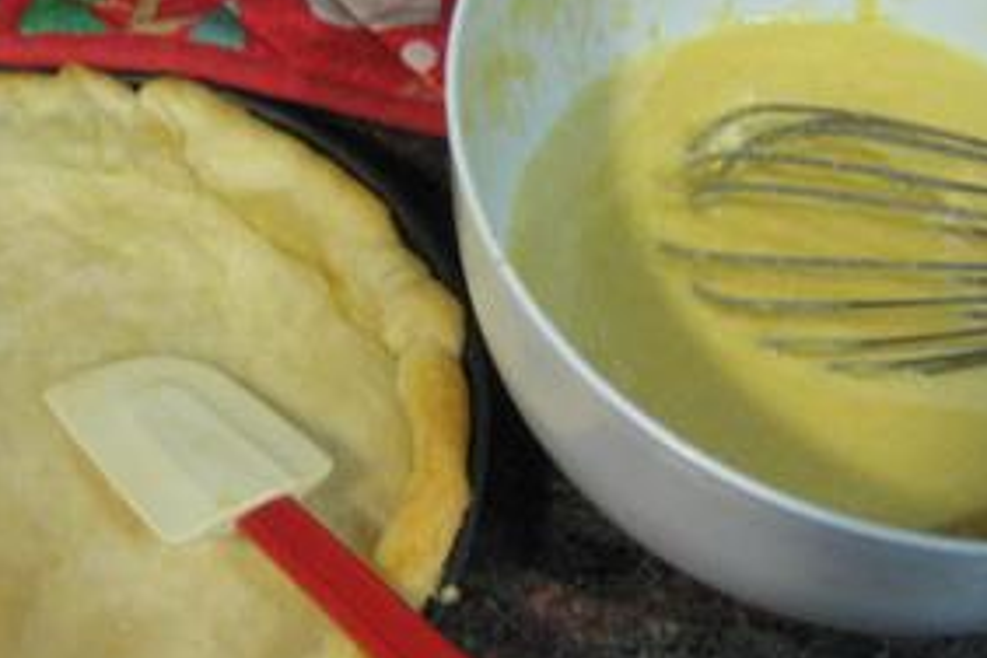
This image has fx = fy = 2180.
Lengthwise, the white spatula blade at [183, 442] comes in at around 8 centimetres.
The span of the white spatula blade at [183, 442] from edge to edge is 5 centimetres.
